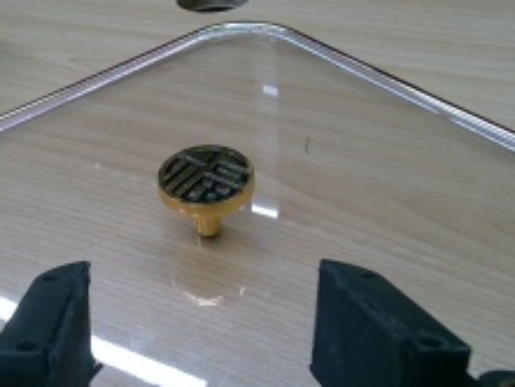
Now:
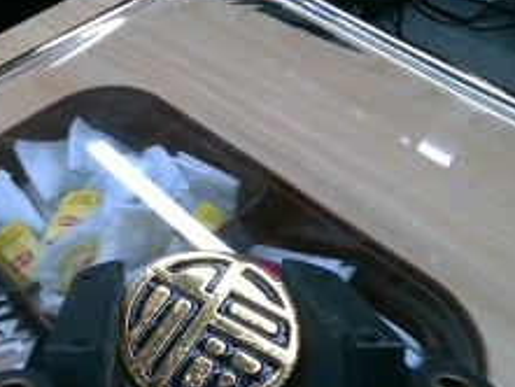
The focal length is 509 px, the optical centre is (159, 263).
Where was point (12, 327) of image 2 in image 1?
out of view
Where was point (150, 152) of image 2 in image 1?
out of view
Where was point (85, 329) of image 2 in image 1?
on the gripper
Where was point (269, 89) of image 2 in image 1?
out of view
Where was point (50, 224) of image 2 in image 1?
out of view
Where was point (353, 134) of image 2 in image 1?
out of view
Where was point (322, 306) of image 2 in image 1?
on the gripper
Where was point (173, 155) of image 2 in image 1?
out of view
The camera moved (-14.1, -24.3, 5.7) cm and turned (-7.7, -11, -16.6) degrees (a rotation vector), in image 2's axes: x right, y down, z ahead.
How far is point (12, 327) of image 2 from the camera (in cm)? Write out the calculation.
Same point in image 1: out of view, so can't triangulate
Depth ≈ 22.8 cm
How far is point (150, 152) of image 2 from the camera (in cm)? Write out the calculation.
Same point in image 1: out of view, so can't triangulate
Depth ≈ 28.4 cm
